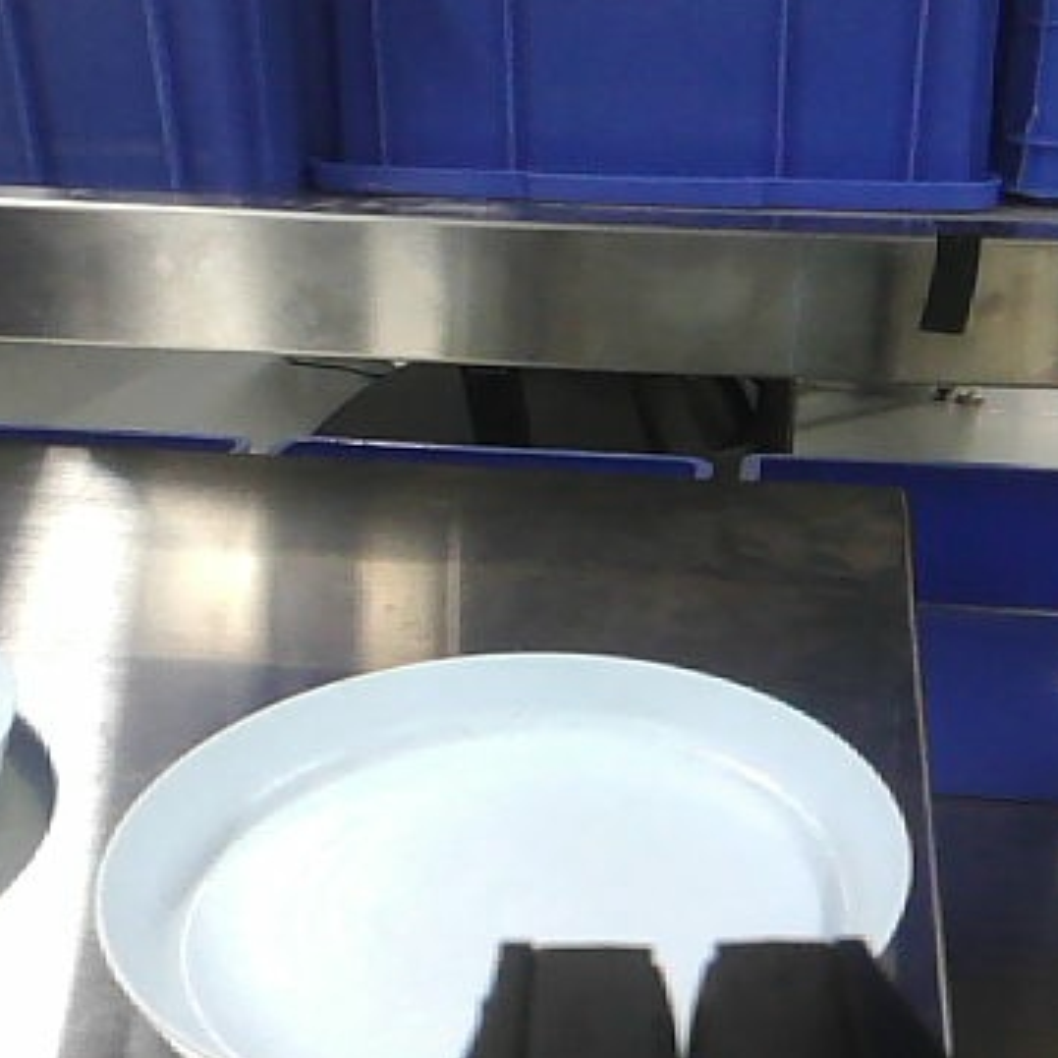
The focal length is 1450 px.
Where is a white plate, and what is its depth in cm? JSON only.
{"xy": [316, 888], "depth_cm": 35.2}
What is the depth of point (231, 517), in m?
0.565
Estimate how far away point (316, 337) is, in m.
0.606
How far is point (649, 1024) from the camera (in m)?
0.101
